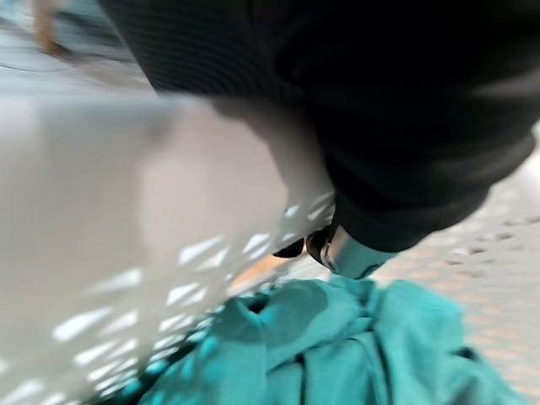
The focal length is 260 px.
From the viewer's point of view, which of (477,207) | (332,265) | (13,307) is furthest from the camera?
(332,265)

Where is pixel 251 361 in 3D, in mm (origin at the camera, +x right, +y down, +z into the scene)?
(-10, 61, 113)

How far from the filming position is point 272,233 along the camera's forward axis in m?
0.085

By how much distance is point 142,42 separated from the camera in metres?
0.071

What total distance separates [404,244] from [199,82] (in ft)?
0.261

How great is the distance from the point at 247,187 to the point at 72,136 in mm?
38

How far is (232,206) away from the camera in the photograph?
7.1cm

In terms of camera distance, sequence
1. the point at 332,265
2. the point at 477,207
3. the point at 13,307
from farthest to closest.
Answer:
the point at 332,265, the point at 477,207, the point at 13,307

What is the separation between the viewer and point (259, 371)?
110mm

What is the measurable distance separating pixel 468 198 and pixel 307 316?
0.087m

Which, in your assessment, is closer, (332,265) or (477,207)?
(477,207)

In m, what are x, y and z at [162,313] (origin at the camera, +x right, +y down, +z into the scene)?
(-0.034, 0.029, 0.079)

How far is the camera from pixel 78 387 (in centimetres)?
8.9

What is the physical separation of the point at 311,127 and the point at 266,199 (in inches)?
0.98

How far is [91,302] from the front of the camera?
0.063 meters

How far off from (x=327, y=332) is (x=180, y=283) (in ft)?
0.269

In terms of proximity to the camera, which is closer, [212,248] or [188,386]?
[212,248]

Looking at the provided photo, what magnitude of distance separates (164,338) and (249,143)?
3.05 inches

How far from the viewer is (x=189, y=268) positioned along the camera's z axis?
7.2 cm

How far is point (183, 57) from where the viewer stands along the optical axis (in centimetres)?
7.0

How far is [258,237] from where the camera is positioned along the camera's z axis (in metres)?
0.082

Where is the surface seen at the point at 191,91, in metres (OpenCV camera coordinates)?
(-0.025, -0.038, 0.080)

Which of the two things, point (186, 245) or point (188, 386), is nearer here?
point (186, 245)
